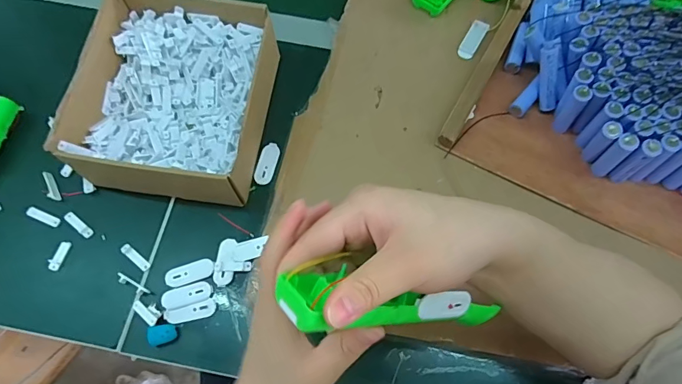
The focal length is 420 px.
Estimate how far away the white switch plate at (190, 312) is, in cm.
41.8
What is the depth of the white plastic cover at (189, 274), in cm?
43.0
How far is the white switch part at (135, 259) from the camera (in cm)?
43.3
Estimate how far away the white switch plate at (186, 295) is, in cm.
42.2
